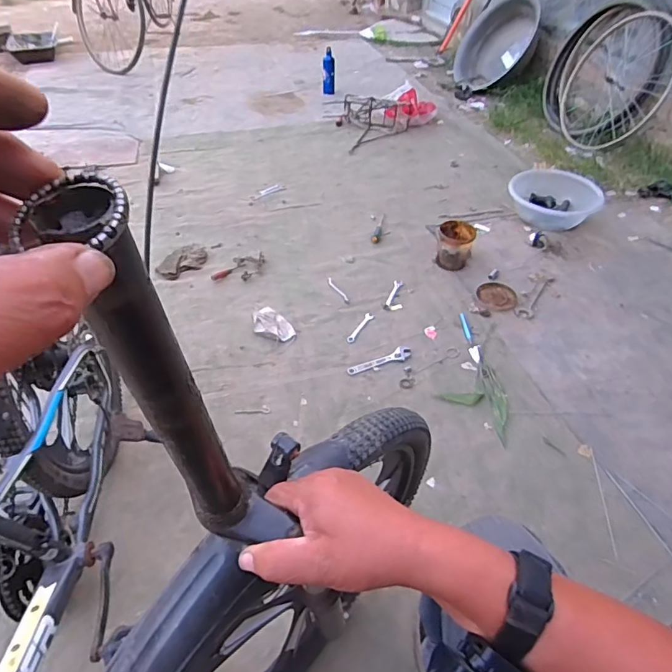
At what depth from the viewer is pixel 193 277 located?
5.237ft

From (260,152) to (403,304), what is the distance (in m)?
1.231

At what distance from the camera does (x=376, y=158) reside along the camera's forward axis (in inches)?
89.99

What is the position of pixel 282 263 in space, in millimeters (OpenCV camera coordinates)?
(-188, -253, 1668)

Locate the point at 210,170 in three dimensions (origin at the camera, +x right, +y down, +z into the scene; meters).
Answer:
(-0.557, -0.735, 2.135)

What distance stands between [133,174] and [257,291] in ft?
2.929

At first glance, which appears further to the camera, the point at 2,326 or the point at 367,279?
the point at 367,279

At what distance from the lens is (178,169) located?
2.136m

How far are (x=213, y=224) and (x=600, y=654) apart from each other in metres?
1.769

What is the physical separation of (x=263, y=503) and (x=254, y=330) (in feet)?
3.561

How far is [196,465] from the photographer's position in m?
0.281

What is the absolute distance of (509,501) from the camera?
1.036 metres

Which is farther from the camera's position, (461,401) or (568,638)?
(461,401)

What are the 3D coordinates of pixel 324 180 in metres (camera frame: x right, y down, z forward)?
(-0.050, -0.684, 2.120)

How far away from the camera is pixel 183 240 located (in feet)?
5.732

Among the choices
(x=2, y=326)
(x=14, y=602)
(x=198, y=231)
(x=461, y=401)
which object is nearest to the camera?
(x=2, y=326)

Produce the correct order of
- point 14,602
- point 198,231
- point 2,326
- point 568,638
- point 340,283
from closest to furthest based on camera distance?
1. point 2,326
2. point 568,638
3. point 14,602
4. point 340,283
5. point 198,231

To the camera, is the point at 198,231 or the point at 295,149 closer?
the point at 198,231

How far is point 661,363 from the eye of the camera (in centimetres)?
132.2

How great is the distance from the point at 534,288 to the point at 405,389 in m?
0.641

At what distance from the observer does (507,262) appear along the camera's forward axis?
1703 millimetres

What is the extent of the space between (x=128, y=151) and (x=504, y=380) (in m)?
1.950

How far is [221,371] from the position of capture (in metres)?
1.309
